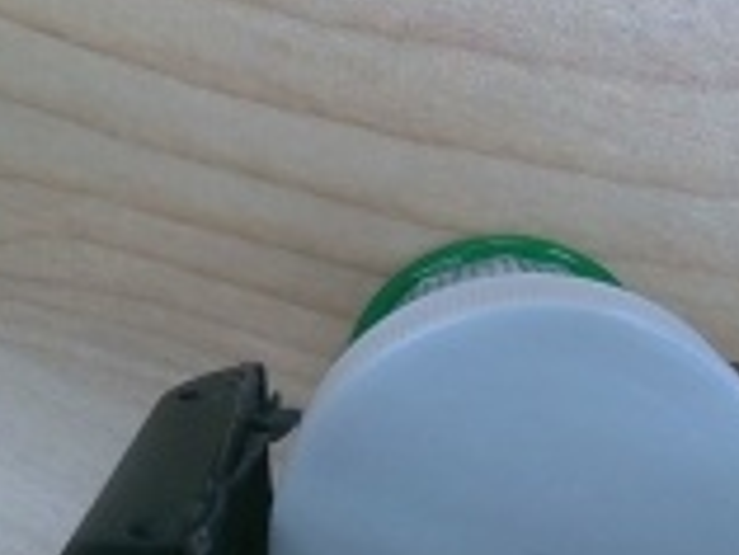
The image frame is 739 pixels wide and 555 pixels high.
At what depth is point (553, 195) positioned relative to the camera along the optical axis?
0.12 meters

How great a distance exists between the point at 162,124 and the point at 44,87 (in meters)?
0.01

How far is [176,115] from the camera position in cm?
12.6

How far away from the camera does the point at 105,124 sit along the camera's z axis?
0.13 m

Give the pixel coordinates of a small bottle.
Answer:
(538,533)

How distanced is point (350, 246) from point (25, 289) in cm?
4.1

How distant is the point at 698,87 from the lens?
4.78 inches

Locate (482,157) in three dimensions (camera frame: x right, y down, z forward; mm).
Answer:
(14, -14, 124)

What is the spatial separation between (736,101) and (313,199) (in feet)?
0.17

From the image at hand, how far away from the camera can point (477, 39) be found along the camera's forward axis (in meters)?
0.12

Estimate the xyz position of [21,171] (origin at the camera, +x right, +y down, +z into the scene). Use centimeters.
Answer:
(-4.2, -1.3, 12.8)

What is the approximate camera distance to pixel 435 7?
12.2 centimetres

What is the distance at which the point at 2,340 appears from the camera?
13.2 centimetres

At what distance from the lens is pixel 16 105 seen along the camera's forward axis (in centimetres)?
12.7

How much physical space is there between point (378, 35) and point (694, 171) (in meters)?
0.04
